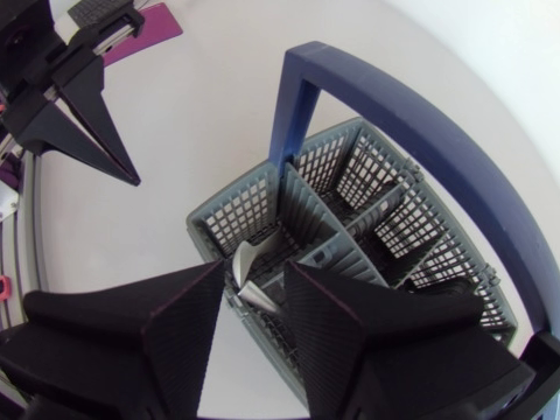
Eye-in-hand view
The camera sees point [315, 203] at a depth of 16 centimeters.
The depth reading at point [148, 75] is 37 centimeters.
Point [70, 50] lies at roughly 10 centimeters from the camera.
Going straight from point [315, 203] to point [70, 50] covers 18 centimeters.
